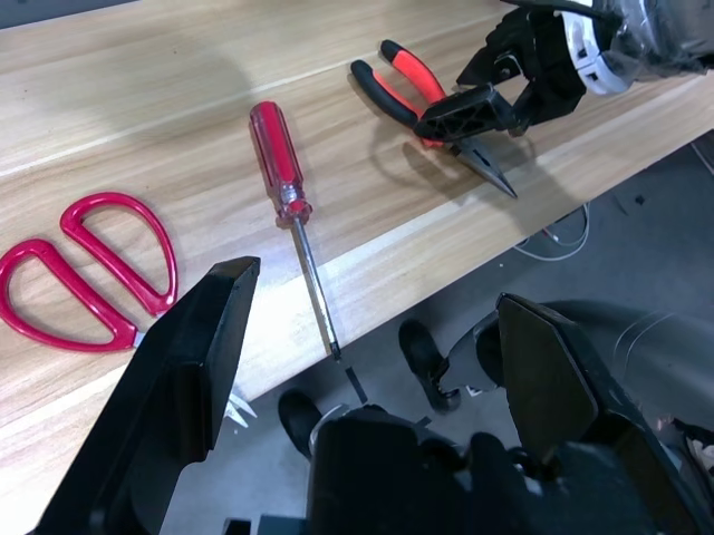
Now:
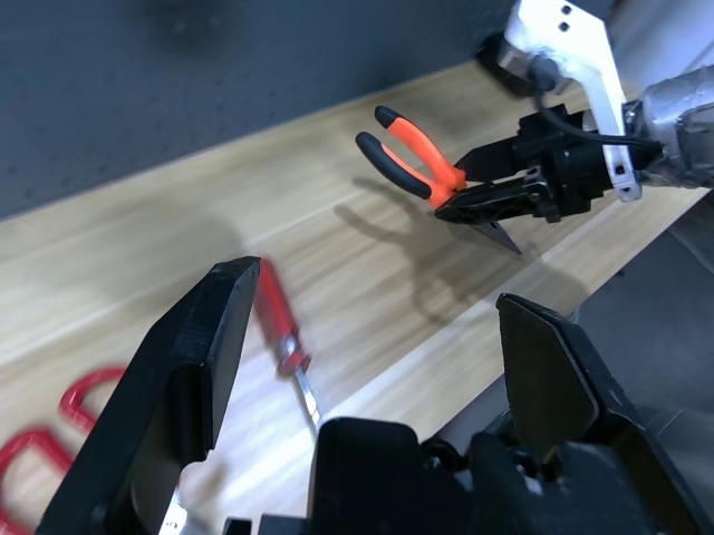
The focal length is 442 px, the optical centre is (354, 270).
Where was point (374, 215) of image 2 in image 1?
[394, 78]
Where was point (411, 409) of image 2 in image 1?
[406, 271]
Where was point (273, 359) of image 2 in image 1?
[275, 205]
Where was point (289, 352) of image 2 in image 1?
[290, 201]
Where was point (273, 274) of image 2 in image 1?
[282, 123]
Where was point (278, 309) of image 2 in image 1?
[284, 157]
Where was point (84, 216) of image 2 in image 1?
[84, 36]
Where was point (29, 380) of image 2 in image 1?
[31, 196]
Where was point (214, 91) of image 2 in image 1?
out of view
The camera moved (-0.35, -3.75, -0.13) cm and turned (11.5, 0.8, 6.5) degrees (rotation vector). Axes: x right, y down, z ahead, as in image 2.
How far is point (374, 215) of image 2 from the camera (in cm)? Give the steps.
In image 1: (394, 78)
Lens distortion: small
Corrected for the turn = (394, 78) rotated by (-11.5, -0.8, -6.5) degrees = (370, 173)
Disparity in y = 173 - 215 = -42 px
Pixels from centre = 173 - 270 = -97 px
Depth = (focal length * move down - pixels from centre * move ahead) / disparity = (442 * (-3.75) - (-97) * (-0.13)) / (-42) = (-1657.5 - 12.61) / (-42) = -1670.11 / (-42) = 39.8 cm
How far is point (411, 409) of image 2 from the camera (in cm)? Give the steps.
In image 1: (406, 271)
Lens distortion: small
Corrected for the turn = (406, 271) rotated by (-11.5, -0.8, -6.5) degrees = (406, 355)
Disparity in y = 355 - 409 = -54 px
Pixels from centre = 355 - 270 = 85 px
Depth = (focal length * move down - pixels from centre * move ahead) / disparity = (442 * (-3.75) - 85 * (-0.13)) / (-54) = (-1657.5 - (-11.05)) / (-54) = -1646.45 / (-54) = 30.5 cm
